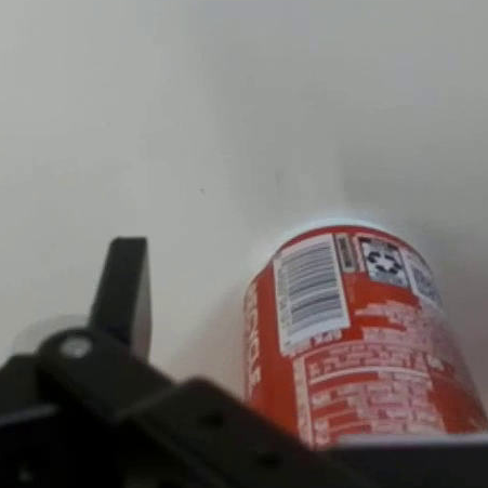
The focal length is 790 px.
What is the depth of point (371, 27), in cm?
20.0
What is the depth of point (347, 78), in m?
0.207
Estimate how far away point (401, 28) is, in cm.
20.0
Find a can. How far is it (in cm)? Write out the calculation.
Location: (353, 335)
Endpoints: (243, 342), (448, 325)
Size in the image = sqrt((448 - 243)^2 + (342 - 325)^2) = 206 px
Real size: about 5.2 cm
Depth = focal length * real size / size in the image = 790 * 5.2 / 206 = 19.9 cm
